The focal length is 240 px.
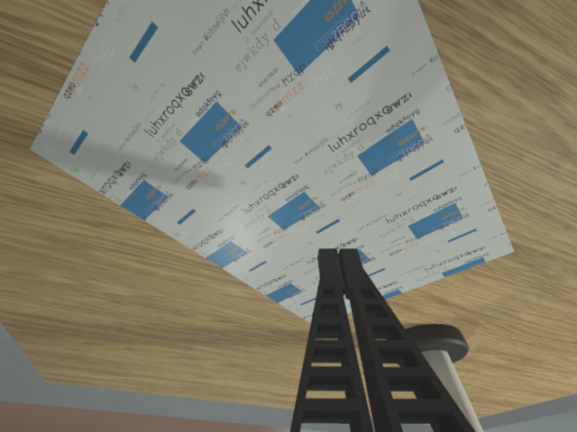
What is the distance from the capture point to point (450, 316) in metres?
0.278

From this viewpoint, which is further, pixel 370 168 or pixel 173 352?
pixel 173 352

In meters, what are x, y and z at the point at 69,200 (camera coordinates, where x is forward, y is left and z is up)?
(0.177, 0.159, 0.011)

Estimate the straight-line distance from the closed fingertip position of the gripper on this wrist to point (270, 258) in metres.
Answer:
0.089

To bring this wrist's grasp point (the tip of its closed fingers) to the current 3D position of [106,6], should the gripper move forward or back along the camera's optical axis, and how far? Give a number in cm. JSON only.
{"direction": "back", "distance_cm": 3.3}

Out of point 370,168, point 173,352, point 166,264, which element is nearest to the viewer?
point 370,168

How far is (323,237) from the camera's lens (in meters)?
0.198

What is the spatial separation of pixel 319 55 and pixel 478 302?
0.290m

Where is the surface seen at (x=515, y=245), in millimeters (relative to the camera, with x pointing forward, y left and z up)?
(202, -188, -24)

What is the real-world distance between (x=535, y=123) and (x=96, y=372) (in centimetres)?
62.0

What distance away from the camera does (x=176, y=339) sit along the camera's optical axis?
0.325 metres

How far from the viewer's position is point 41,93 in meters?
0.131

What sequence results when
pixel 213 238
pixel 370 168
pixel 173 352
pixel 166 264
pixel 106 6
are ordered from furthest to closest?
pixel 173 352
pixel 166 264
pixel 213 238
pixel 370 168
pixel 106 6

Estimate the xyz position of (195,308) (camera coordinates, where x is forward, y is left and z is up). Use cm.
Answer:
(27.2, 10.4, -10.3)

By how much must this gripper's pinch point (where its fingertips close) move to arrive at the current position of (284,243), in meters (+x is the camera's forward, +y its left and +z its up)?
(0.063, 0.031, -0.001)

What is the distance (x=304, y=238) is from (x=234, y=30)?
0.460 feet

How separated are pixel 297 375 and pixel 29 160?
1.428ft

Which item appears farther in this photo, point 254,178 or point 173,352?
point 173,352

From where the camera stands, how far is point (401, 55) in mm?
118

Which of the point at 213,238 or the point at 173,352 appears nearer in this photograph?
the point at 213,238

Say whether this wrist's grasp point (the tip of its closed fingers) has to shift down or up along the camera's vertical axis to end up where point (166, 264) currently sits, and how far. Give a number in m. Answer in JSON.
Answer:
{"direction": "down", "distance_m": 0.022}

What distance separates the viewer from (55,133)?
0.145 meters

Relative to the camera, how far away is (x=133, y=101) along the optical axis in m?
0.133

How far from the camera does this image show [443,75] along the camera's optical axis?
4.85 inches

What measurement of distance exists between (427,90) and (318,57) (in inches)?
2.37

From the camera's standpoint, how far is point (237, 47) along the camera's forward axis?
11.6 cm

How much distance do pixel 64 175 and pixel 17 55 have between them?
0.070m
